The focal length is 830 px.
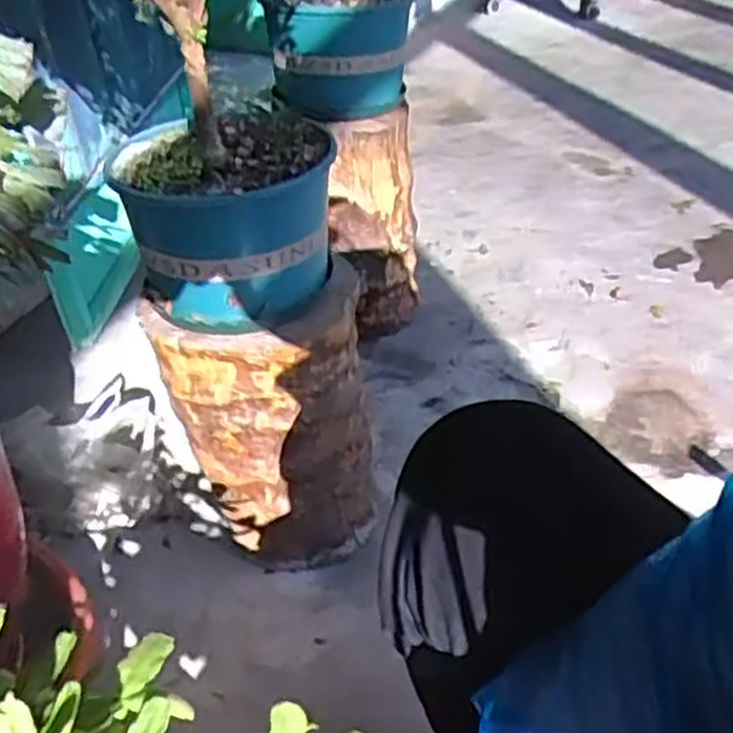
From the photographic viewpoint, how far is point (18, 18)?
1.078 meters

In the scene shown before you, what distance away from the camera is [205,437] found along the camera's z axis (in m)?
0.829

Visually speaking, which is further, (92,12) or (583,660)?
(92,12)

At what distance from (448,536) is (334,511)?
473 mm

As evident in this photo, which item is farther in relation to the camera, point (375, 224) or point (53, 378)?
point (53, 378)

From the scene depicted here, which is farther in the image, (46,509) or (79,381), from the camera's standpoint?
(79,381)

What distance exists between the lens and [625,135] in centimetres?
181.2

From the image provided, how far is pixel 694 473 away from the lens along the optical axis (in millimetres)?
1001

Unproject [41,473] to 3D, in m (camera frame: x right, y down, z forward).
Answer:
(-0.398, 0.130, 1.020)

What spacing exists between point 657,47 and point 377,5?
1.537m

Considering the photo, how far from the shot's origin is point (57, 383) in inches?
53.73

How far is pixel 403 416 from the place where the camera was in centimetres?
110.7

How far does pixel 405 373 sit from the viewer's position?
3.860 ft

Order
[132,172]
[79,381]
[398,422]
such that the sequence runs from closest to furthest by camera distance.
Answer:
1. [132,172]
2. [398,422]
3. [79,381]

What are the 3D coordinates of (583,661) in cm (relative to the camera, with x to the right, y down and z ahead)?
(9.1, 12.4, 35.5)

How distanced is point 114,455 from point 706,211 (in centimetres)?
113.4

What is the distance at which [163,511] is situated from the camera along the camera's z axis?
100.4 cm

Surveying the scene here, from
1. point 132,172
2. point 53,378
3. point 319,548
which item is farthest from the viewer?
point 53,378

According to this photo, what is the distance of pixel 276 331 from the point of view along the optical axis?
2.520 feet

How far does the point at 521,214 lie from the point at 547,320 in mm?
354

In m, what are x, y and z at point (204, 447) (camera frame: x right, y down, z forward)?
(-0.163, 0.082, 0.838)

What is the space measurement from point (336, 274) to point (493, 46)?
1871mm

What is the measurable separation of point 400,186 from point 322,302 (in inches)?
15.95
